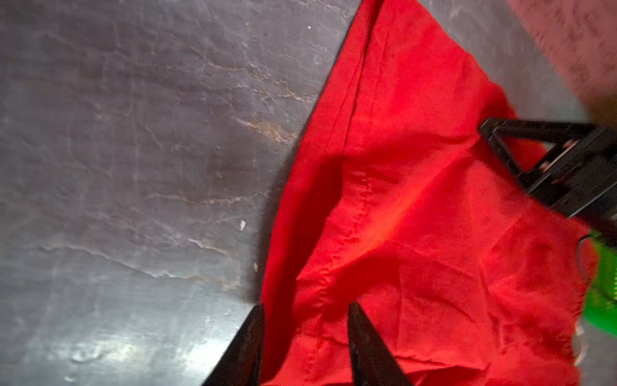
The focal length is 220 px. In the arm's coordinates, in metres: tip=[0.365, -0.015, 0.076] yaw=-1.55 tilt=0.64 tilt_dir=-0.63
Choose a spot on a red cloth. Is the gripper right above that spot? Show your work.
Red cloth: at (410, 228)
Going straight down, the gripper lands at: (268, 274)
Error right in the image ≈ 0.122 m
Error up in the image ≈ 0.023 m
Image right, in the arm's axes = (cos(yaw), sin(yaw)) = (cos(-1.55), sin(-1.55)) = (0.021, -1.000)
Image up, in the arm's axes = (-sin(yaw), cos(yaw)) = (1.000, 0.021)
Move = error right * image right + error up * image up = 0.122 * (0.021, -1.000) + 0.023 * (1.000, 0.021) = (0.026, -0.122) m
New position = tip + move = (0.365, -0.015) + (0.026, -0.122) = (0.391, -0.137) m
Length of the move = sqrt(0.026^2 + (-0.122)^2) = 0.125 m
Lined up (within 0.02 m)? 0.125 >= 0.02, so no
